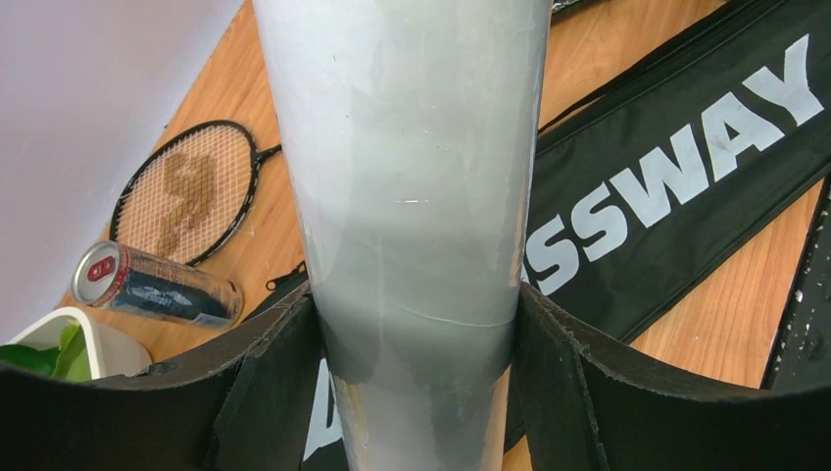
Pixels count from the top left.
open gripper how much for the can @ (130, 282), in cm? 4.9cm.
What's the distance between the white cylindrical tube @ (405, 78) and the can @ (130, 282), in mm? 344mm.
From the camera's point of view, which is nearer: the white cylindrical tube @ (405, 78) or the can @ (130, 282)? The white cylindrical tube.
